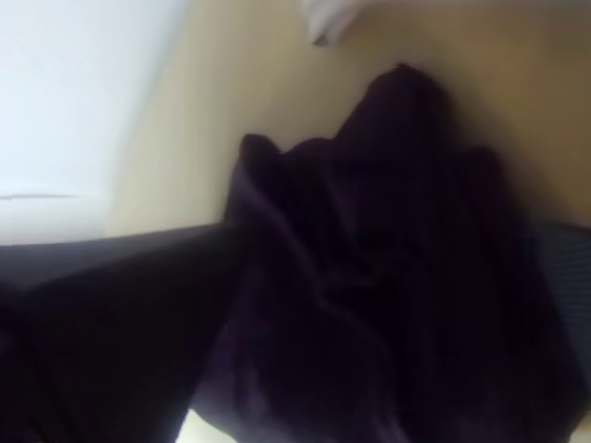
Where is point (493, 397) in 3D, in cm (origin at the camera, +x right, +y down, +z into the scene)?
(5.2, 5.3, 11.7)

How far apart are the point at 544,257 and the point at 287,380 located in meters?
0.097

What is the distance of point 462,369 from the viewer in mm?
122

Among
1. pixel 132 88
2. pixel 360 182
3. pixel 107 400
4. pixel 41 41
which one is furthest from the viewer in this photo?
pixel 132 88

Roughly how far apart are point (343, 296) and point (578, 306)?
7.3 centimetres

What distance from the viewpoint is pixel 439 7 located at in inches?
6.62

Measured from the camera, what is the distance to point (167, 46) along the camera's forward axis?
2.499 feet

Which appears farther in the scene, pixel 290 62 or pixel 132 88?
pixel 132 88

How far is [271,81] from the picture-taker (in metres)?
0.287

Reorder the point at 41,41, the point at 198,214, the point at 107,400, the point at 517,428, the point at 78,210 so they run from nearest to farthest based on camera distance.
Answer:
the point at 107,400, the point at 517,428, the point at 198,214, the point at 41,41, the point at 78,210

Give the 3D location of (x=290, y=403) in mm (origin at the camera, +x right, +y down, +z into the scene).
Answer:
(-5, 64, 154)

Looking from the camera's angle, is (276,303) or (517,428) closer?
(517,428)

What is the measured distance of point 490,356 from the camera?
12.0 cm

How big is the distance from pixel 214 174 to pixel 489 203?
277 millimetres

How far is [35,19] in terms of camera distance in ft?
1.964

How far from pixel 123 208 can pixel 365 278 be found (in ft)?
2.193

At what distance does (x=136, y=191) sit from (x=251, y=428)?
517mm

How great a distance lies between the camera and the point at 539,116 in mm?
141

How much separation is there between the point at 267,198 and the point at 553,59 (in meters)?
0.111

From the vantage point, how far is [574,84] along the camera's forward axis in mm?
127

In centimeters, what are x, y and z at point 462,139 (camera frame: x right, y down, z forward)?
(6.5, -3.1, 17.0)

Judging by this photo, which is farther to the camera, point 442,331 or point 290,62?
point 290,62

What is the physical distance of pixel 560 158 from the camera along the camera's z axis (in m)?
0.137
